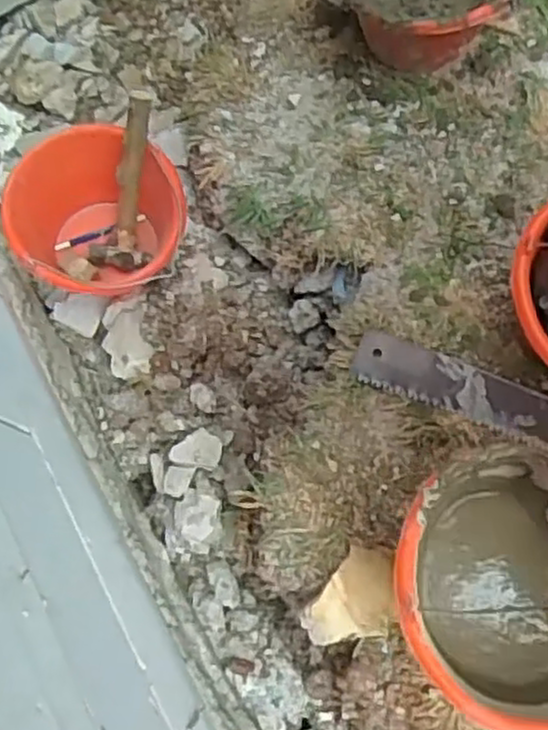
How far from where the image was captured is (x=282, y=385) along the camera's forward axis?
110.3 cm

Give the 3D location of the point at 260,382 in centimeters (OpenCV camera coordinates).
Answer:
(-2.0, 2.5, 107.0)

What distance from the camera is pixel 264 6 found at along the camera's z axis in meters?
1.103

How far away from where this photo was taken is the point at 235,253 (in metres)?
1.128

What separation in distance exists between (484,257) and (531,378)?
0.554 ft

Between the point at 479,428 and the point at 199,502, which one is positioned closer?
the point at 479,428

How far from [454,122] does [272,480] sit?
1.808ft

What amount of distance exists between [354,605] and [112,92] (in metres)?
0.907

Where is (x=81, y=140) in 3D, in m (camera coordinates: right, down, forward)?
(-0.271, -0.316, 1.033)

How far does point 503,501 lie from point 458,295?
28.4 centimetres

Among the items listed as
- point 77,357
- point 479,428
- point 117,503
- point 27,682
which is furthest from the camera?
point 77,357

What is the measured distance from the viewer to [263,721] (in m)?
1.021

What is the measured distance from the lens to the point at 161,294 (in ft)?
3.747

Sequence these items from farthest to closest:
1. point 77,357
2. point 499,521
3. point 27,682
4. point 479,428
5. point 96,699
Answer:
point 77,357
point 479,428
point 499,521
point 96,699
point 27,682

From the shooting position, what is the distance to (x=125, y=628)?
78.2cm

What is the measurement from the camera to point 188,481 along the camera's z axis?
1.079 m

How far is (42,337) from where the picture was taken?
109.2 cm

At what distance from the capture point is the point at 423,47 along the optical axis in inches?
39.57

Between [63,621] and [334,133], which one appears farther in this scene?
[334,133]

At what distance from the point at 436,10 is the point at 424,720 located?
84.2 cm

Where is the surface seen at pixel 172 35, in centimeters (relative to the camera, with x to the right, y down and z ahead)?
(-17.0, -55.4, 122.7)

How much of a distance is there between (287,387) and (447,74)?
50.0 centimetres

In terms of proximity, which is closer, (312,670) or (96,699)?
(96,699)
